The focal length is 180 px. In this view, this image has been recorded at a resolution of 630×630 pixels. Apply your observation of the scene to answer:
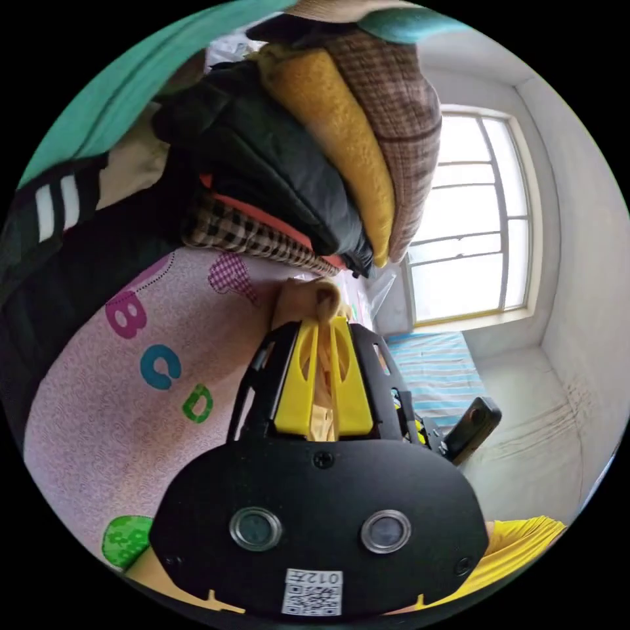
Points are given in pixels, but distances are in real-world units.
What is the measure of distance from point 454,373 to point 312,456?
196.0 centimetres

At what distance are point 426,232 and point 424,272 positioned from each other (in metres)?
0.46

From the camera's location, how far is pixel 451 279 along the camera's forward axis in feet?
5.99

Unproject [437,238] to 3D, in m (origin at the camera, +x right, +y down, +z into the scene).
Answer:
(1.305, -0.874, 1.624)

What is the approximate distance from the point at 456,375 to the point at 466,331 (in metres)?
0.83

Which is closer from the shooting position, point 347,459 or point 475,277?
point 347,459

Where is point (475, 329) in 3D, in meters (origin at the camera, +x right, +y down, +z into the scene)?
(1.996, 0.127, 1.796)

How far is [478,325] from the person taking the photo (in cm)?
178.9

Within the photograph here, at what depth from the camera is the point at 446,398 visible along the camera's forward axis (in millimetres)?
1239

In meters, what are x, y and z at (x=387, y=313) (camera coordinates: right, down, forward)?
(0.847, -0.076, 2.100)

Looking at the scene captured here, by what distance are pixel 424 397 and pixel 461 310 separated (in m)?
1.40

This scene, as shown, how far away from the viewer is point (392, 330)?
221.4 centimetres

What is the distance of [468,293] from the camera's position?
1.83 m

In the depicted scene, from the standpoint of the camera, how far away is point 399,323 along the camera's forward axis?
2128mm

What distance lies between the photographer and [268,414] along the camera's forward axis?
64 mm

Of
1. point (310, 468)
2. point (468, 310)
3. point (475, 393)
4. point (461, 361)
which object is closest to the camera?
point (310, 468)

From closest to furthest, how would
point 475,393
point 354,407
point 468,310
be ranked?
point 354,407, point 475,393, point 468,310

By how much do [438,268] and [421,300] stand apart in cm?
46.0

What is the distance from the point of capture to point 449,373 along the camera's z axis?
1441 millimetres

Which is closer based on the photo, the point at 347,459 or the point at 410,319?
the point at 347,459

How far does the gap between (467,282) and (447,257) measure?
446 millimetres

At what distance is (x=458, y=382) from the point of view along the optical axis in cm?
132.0

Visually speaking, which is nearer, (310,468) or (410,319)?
(310,468)
